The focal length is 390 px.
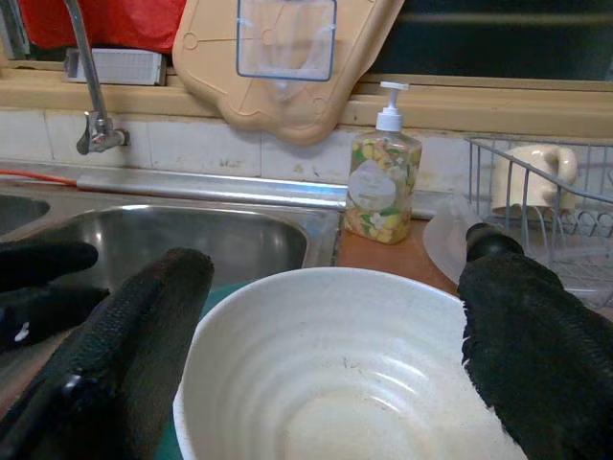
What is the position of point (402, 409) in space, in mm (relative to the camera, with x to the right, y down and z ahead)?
(53, 100, 206)

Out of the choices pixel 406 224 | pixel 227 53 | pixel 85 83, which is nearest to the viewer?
pixel 406 224

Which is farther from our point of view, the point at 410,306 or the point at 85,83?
the point at 85,83

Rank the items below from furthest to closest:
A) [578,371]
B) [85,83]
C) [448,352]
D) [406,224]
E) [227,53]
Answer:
[85,83] > [227,53] > [406,224] > [448,352] > [578,371]

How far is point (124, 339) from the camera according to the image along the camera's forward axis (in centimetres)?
6.2

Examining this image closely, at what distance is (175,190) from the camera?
60.1cm

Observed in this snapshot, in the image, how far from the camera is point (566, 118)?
0.513 metres

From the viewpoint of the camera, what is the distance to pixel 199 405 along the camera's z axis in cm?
15.5

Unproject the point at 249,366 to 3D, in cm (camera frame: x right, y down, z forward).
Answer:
(-2.9, 7.4, 20.1)

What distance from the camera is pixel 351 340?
22.9 centimetres

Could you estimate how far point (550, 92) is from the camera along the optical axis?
0.548m

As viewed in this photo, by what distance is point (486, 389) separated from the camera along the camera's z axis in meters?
0.081

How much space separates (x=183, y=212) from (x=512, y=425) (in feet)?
1.714

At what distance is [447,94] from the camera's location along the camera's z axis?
55.5 cm

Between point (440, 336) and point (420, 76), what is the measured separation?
0.480 m

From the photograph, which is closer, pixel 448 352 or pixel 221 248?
pixel 448 352

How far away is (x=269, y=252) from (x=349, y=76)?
0.879ft

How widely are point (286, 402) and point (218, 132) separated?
47.9cm

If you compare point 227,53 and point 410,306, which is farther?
point 227,53

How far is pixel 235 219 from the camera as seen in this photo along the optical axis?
53.4 centimetres

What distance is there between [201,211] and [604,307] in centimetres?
46.4

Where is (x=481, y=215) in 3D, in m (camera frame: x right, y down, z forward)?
(0.232, -0.013, 0.500)

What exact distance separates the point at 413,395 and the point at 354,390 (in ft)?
0.105
